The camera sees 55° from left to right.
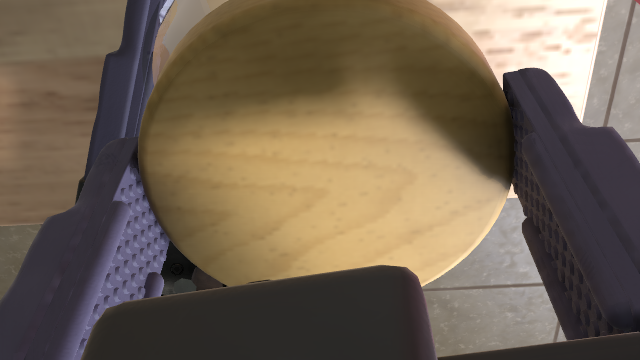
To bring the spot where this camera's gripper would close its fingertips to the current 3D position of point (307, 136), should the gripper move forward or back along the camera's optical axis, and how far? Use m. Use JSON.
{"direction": "back", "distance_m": 0.020}

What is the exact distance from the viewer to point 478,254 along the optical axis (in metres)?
1.422

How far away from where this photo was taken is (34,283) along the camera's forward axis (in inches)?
4.48

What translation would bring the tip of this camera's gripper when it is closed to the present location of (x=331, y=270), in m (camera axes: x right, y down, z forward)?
(0.001, 0.032, 0.005)

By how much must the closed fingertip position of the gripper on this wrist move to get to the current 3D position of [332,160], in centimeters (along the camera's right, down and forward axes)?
(0.1, 0.3, -1.6)

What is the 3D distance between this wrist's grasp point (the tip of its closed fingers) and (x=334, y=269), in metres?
0.032

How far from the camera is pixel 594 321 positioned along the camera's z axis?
0.103 metres

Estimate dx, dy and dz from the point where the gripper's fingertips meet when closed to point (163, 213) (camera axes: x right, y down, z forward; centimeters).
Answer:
(-4.0, 1.6, -0.7)

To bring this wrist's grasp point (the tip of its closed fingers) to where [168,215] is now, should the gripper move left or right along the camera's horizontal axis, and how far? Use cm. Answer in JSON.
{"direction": "left", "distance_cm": 3.9}

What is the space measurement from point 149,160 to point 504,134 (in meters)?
0.081

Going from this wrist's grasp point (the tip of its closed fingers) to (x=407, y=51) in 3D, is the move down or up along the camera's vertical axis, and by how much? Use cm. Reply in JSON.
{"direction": "up", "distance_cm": 1.9}

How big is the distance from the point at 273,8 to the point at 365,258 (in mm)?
70

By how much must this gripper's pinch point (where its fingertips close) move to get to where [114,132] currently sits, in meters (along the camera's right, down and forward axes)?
(-0.071, -0.008, 0.048)

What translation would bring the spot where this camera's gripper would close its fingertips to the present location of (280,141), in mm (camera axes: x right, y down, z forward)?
(-11, -1, -19)

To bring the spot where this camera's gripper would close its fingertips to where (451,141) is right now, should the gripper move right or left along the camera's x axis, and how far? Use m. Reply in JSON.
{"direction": "right", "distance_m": 0.028}

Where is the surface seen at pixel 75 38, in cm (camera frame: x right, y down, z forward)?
(-11.5, -6.7, 28.9)

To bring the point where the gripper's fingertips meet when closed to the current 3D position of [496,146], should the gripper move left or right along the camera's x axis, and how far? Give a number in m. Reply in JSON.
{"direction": "right", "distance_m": 0.039}

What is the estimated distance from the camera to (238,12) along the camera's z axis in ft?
0.408

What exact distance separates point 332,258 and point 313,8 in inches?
2.64

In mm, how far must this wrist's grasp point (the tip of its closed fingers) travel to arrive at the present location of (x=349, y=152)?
18
